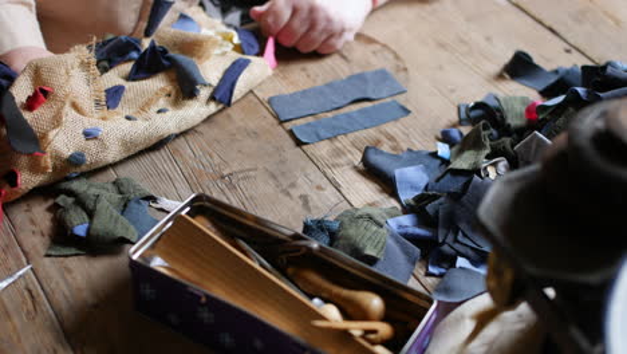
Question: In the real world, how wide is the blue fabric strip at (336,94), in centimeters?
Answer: Looks like 3.6 cm.

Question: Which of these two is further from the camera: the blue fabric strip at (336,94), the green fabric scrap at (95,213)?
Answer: The farther one is the blue fabric strip.

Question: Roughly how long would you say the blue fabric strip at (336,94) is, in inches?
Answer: Estimated 6.5 in.

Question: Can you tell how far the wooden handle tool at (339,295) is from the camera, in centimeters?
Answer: About 93.6 cm.

